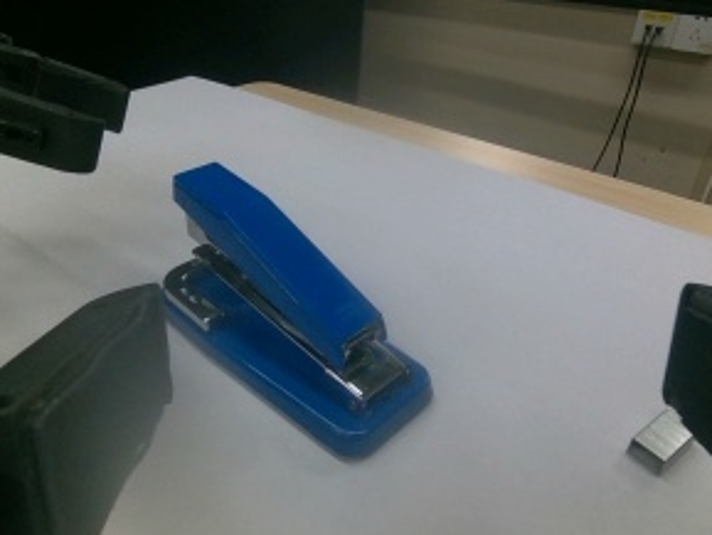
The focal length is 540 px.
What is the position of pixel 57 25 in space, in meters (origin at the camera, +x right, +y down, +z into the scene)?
(-0.440, -0.357, 0.794)

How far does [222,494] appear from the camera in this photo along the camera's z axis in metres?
0.176

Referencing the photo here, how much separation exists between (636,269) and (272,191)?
9.02 inches

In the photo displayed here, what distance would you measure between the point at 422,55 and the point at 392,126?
1110mm

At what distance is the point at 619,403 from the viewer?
0.210m

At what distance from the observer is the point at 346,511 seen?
0.561 ft

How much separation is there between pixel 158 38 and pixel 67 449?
0.994m

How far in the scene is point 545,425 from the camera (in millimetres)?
200

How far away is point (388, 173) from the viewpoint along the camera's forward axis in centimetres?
39.1

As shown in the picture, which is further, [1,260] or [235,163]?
[235,163]

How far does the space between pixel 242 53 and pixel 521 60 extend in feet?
2.425

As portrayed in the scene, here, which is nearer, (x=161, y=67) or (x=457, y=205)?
(x=457, y=205)

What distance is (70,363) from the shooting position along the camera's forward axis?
6.5cm

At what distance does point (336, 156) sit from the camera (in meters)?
0.417

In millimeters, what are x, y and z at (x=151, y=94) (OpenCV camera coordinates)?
(-208, -176, 549)

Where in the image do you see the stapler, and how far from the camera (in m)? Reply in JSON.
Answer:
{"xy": [291, 297], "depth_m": 0.198}

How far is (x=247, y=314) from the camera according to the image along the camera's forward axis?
0.229 meters

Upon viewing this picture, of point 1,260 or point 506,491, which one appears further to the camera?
point 1,260
